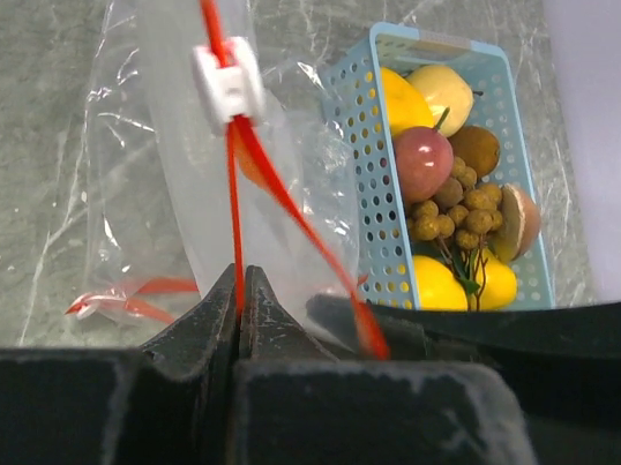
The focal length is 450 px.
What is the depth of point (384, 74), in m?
0.42
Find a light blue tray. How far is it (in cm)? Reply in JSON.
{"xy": [398, 49], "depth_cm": 41.3}
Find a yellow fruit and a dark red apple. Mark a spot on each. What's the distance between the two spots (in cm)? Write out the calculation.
Yellow fruit: pixel (440, 291), depth ~ 37.8 cm
Dark red apple: pixel (424, 154), depth ~ 35.5 cm
Difference across the image ~ 11.4 cm
Depth difference = 37.8 - 35.5 = 2.3 cm
Straight-line distance = sqrt(difference across the image**2 + depth difference**2) = sqrt(11.4**2 + 2.3**2) = 11.6 cm
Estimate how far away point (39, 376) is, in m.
0.04
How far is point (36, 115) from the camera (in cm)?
30.3
